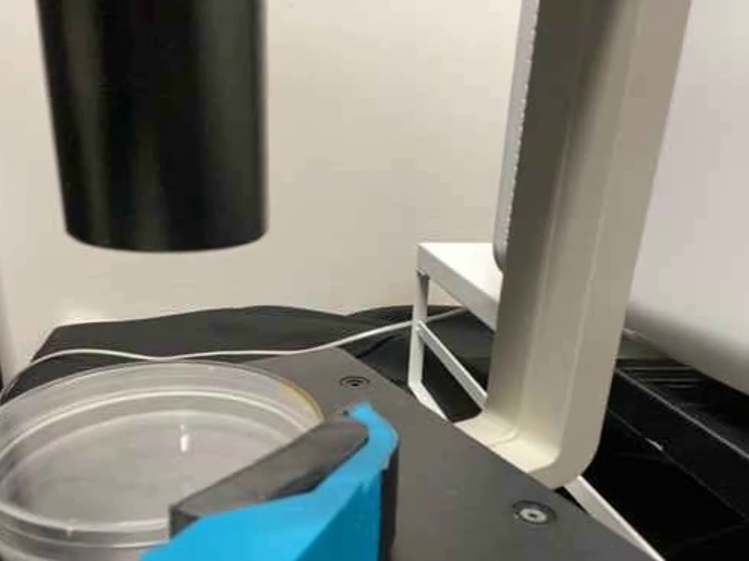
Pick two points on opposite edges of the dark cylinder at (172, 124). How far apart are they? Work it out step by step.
True size ≈ 4.1 cm
Edge pixels: (53, 127), (264, 123)
Apparent size = √((264 − 53)² + (127 − 123)²) = 211 px
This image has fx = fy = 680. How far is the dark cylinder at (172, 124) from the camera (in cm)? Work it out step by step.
Depth = focal length × true size ÷ apparent size = 680 × 4.1 ÷ 211 = 13.2 cm
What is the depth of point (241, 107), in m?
0.136
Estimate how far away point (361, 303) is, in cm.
90.6
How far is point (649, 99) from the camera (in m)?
0.199
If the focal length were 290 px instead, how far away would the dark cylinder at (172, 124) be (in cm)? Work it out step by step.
Depth = focal length × true size ÷ apparent size = 290 × 4.1 ÷ 211 = 5.6 cm
